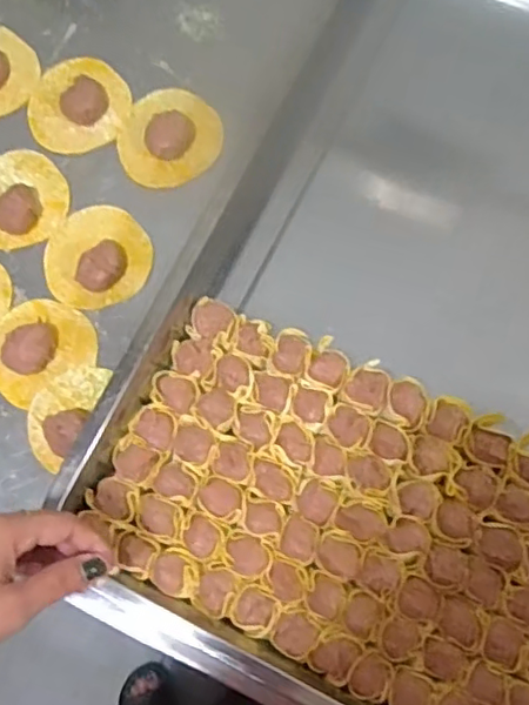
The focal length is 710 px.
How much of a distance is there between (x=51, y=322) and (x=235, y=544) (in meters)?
0.22

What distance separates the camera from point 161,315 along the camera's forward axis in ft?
1.59

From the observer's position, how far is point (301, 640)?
17.13 inches

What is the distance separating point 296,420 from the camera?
0.48 meters

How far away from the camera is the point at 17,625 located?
0.35 m

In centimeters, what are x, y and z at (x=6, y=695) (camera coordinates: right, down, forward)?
(-41.9, 55.7, 106.4)

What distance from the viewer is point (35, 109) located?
1.894 feet

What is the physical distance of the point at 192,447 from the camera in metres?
0.47

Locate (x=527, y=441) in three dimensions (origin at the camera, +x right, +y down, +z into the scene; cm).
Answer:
(17.3, 6.2, 48.3)

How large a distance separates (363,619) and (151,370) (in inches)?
8.50

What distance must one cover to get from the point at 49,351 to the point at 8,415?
56 millimetres

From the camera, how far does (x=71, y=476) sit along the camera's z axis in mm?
446

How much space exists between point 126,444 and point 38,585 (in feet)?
0.44

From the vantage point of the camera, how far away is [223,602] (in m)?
0.44

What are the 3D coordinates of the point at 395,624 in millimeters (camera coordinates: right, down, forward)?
(82, 173, 438)

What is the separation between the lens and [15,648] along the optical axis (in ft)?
3.57
